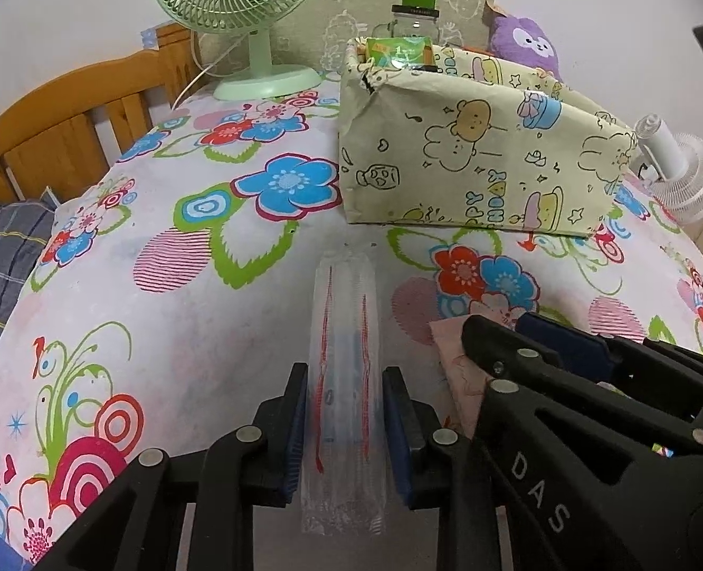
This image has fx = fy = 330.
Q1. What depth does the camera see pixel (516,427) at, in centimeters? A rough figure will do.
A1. 6 centimeters

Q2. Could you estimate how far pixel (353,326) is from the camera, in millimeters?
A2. 111 millimeters

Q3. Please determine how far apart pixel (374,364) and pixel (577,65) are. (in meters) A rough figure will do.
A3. 0.80 meters

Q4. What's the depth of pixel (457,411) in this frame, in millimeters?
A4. 125 millimeters

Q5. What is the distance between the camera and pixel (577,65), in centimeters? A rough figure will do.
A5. 46 centimeters

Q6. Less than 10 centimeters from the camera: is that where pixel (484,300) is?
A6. No

